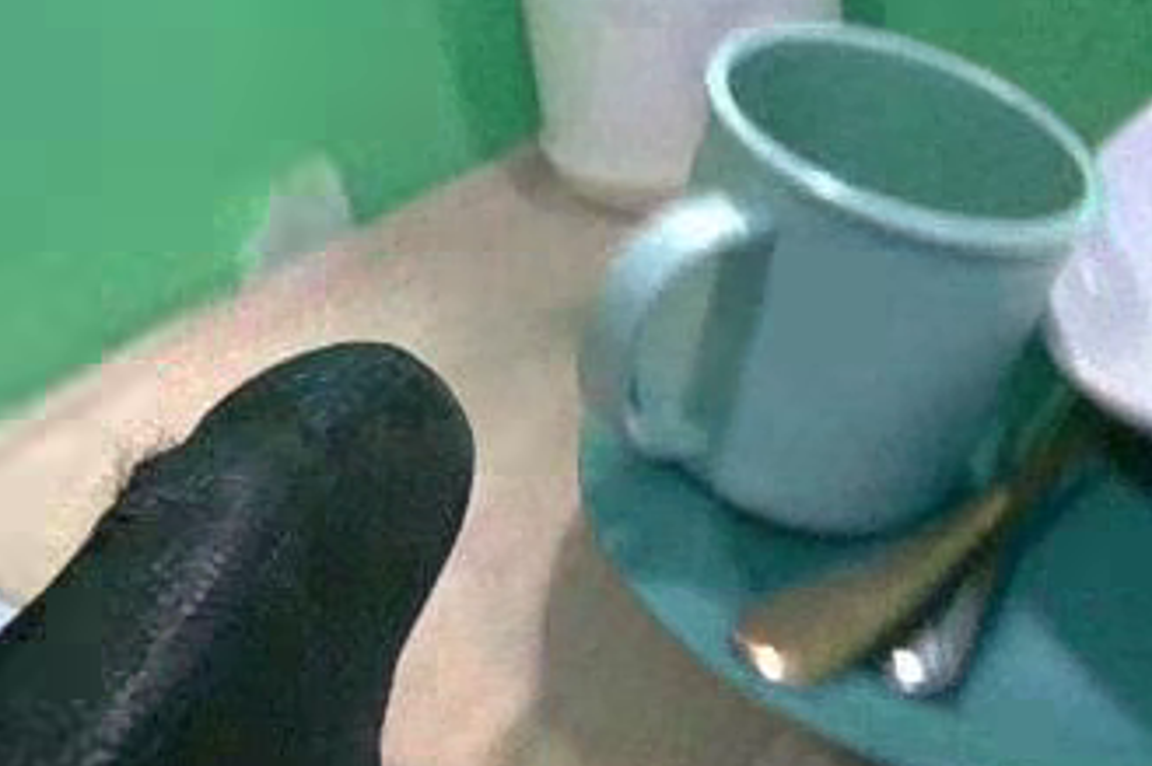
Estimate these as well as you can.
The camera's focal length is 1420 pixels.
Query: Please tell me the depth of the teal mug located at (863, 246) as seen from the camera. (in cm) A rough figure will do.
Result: Roughly 23 cm.
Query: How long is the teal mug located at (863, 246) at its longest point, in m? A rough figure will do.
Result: It measures roughly 0.10 m.
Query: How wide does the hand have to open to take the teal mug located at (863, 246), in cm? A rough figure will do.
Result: 7 cm wide.
